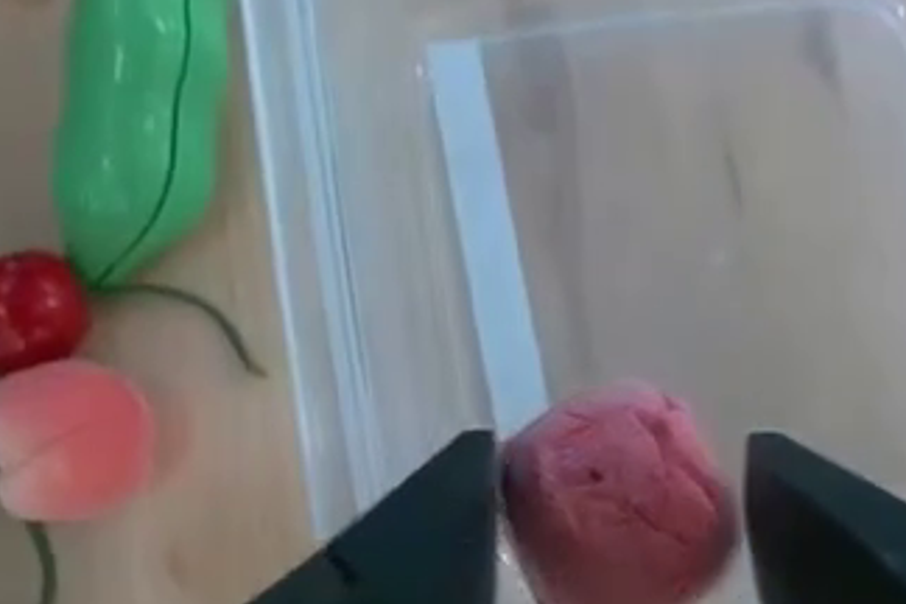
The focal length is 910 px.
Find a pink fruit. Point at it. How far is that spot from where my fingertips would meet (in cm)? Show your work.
Where the fingertips would meet: pixel (648, 476), depth ≈ 10.9 cm
Pink fruit: pixel (62, 418), depth ≈ 16.4 cm
Forward = object depth − fingertip depth = 16.4 − 10.9 = 5.5 cm
Right of the fingertips ≈ -10.1 cm
Down from the fingertips ≈ -0.1 cm
Distance = √(forward² + right² + down²) = √(5.5² + (-10.1)² + (-0.1)²) = 11.5 cm
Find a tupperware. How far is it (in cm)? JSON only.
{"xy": [781, 113], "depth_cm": 21.2}
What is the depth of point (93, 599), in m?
0.183
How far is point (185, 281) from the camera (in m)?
0.193
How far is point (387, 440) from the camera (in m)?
0.193
